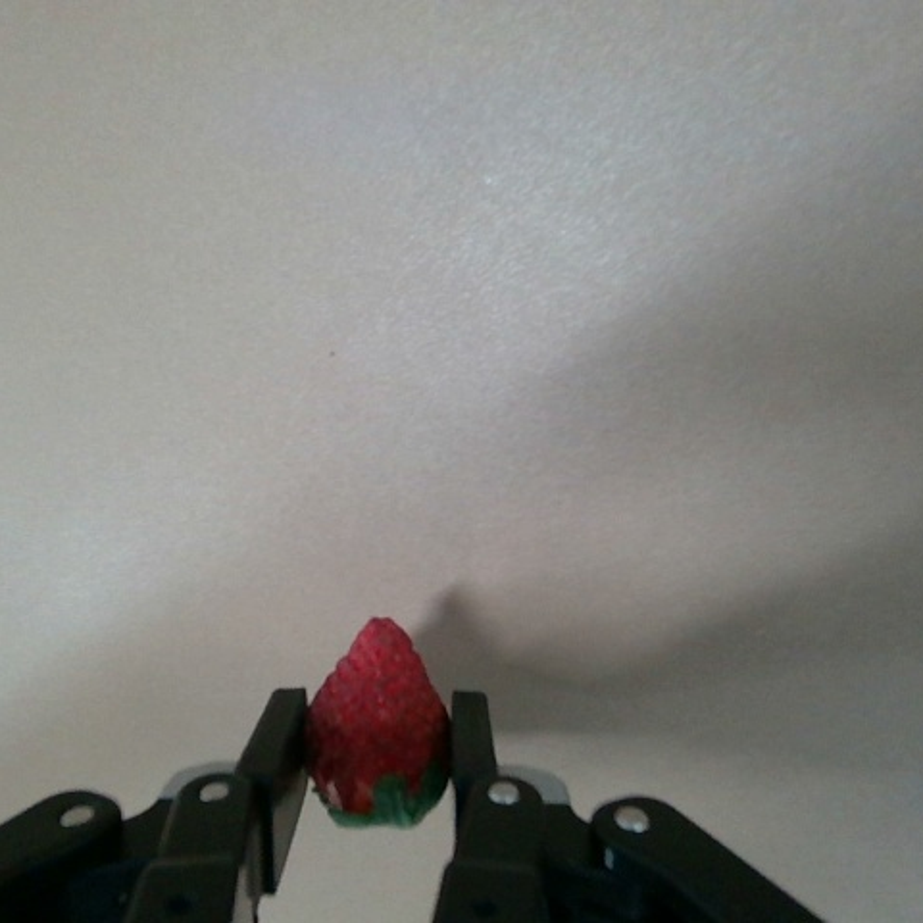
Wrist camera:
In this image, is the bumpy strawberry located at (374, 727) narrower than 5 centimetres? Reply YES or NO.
YES
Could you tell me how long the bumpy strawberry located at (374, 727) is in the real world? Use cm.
4 centimetres
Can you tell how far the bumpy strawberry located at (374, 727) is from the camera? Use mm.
138 millimetres
